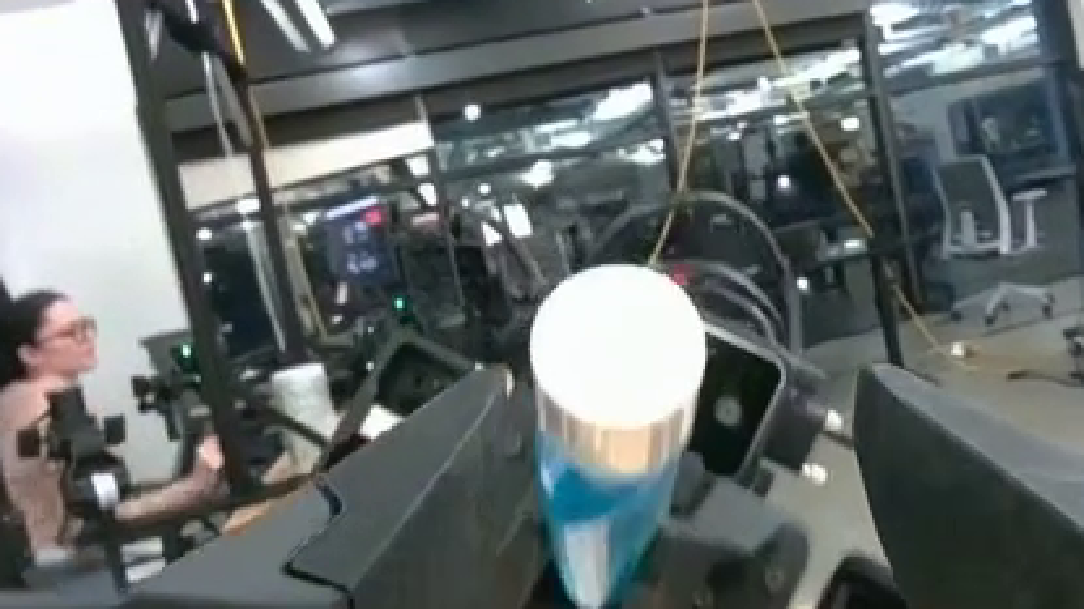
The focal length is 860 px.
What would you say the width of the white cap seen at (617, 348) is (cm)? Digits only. 2.1
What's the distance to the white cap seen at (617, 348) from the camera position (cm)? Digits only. 10.8
